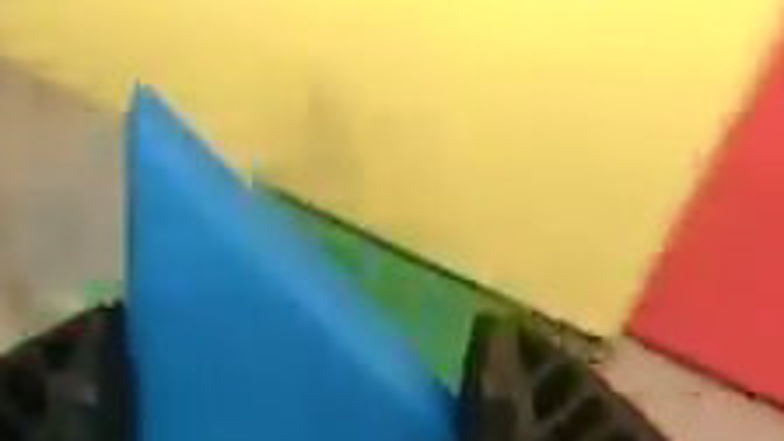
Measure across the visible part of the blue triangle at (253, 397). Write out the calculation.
Actual span ≈ 2.4 cm
Endpoints: (139, 397), (451, 399)
Span in the image = sqrt((451 - 139)^2 + (399 - 397)^2) = 312 px
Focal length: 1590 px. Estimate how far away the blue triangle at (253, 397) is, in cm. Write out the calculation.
Depth = focal length * actual span / span in the image = 1590 * 2.4 / 312 = 12.2 cm
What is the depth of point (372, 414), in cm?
12.0
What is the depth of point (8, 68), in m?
0.145
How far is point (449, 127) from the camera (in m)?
0.146
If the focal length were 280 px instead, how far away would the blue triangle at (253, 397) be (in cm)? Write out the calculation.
Depth = focal length * actual span / span in the image = 280 * 2.4 / 312 = 2.2 cm
